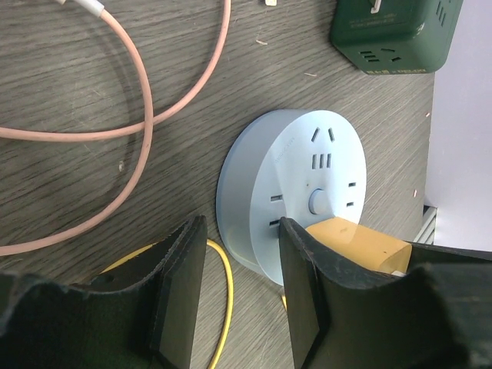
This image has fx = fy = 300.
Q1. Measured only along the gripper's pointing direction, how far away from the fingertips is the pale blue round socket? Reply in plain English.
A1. Close to 1.7 centimeters.

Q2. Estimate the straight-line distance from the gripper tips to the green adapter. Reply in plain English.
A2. Estimated at 13.4 centimeters.

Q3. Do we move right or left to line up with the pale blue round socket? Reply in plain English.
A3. Right, no doubt.

